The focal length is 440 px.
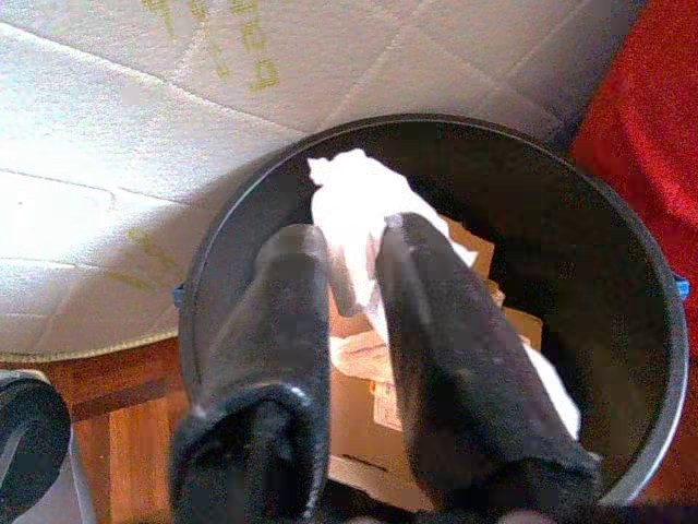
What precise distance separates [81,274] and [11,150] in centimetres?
13.7

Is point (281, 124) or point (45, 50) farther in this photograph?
point (281, 124)

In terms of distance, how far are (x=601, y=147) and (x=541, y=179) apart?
0.130 ft

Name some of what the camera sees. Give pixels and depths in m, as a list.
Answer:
- crumpled white tissue (347, 202): 0.104 m

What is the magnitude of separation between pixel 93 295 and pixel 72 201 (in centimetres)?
13.1

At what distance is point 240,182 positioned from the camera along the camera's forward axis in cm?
32.4

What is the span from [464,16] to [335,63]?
3.22 inches

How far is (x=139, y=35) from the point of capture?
220 millimetres

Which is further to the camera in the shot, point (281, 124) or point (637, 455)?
point (281, 124)

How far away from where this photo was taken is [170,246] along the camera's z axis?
1.186ft

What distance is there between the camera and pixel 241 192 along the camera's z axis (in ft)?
0.938

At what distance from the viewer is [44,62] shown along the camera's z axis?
21.7 cm

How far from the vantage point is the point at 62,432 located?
0.297 meters

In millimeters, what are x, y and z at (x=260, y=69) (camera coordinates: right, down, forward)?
(-52, -108, 254)

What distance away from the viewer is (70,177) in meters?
0.278

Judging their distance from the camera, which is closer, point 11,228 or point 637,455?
point 637,455

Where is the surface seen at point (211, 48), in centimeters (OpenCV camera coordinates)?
(-7.4, -11.1, 23.5)

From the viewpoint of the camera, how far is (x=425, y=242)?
0.080m
